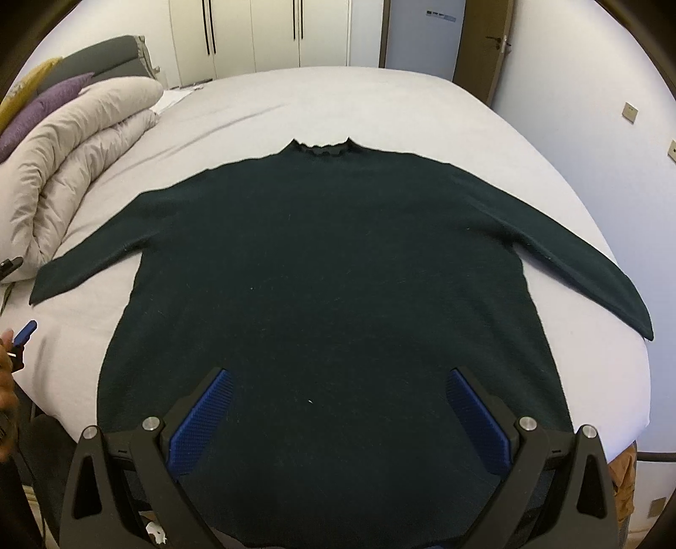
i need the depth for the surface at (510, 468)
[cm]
Approx. 4.7 cm.

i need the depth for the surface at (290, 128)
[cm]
Approx. 45.9 cm.

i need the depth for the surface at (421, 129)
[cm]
Approx. 45.8 cm.

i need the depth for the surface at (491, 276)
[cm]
Approx. 23.4 cm.

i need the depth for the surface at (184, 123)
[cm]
Approx. 56.9 cm.

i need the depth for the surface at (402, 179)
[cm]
Approx. 31.3 cm.

